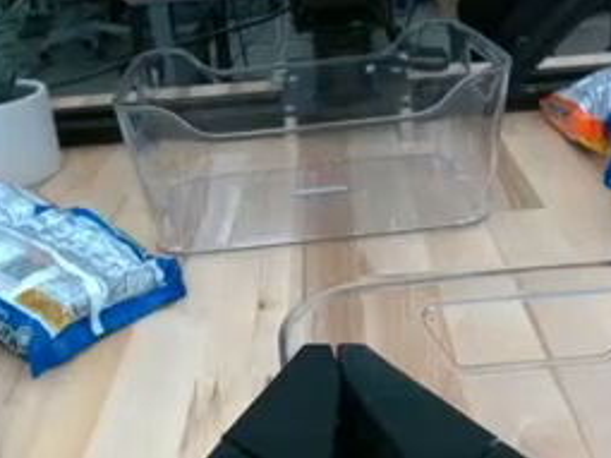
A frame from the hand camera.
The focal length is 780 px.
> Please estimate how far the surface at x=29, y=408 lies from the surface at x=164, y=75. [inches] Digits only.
10.9
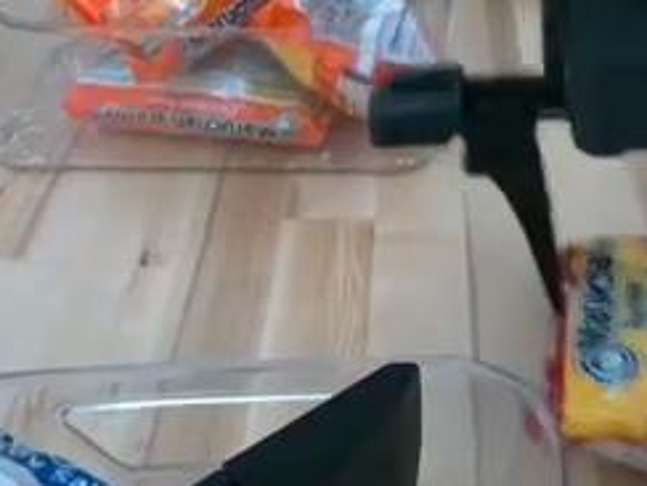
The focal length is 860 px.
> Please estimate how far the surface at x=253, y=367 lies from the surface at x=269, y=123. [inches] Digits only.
5.9
